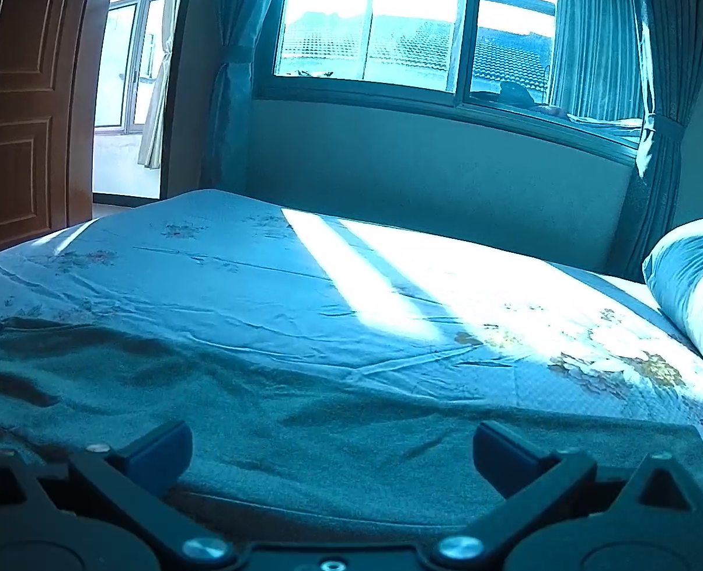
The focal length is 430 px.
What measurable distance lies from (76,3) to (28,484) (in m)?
2.68

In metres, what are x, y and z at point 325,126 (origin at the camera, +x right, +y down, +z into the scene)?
(-0.097, -0.622, 1.632)

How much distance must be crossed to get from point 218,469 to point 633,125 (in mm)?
2018

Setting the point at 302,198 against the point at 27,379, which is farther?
the point at 302,198

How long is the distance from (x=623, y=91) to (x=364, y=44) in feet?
3.92

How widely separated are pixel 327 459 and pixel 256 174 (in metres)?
1.57

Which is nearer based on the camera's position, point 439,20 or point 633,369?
point 633,369

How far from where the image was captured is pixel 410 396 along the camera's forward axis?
16.24 inches

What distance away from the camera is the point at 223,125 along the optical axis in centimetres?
157.3

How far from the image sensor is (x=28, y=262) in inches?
23.85

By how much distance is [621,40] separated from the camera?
150.7 cm

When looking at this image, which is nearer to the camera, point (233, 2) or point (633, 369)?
point (633, 369)

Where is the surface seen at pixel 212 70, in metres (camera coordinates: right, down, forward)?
(-0.564, -0.906, 1.594)

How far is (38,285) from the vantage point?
541 mm

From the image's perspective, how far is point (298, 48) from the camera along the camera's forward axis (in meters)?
1.75

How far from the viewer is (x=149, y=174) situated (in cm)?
339.2

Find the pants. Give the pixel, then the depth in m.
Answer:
[287,404], 0.363 m

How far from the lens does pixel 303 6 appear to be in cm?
169.0
